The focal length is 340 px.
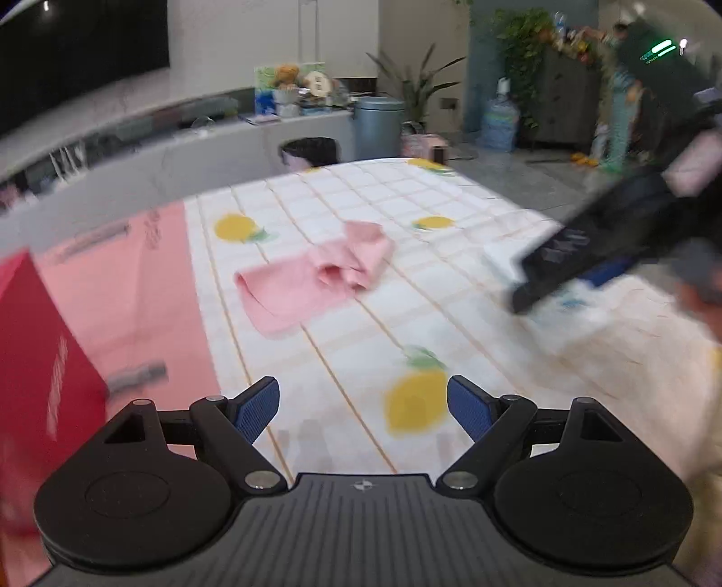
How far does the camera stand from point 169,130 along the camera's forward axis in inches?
53.05

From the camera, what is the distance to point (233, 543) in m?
0.041

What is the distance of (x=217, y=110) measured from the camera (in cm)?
142.0

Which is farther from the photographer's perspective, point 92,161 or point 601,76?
point 601,76

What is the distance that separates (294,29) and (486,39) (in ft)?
4.541

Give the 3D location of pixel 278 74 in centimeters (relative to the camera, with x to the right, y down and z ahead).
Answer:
(-42.4, -114.4, 139.1)

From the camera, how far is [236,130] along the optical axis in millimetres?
1322

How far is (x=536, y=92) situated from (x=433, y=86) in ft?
2.877

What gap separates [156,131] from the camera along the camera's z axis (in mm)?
1310

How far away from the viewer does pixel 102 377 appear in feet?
0.595

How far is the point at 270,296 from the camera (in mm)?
256

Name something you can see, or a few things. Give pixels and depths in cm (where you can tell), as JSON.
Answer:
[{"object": "red-lidded storage box", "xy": [40, 361]}, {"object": "pack", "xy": [501, 257], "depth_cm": 30.7}]

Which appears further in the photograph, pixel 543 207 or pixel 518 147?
pixel 518 147

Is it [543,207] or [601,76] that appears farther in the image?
[601,76]

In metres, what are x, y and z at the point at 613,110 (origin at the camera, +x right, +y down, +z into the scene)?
(2.389, -1.814, 2.155)

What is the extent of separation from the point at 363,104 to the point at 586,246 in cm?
156.8

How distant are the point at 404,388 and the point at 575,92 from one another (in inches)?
124.08

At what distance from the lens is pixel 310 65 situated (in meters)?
1.456
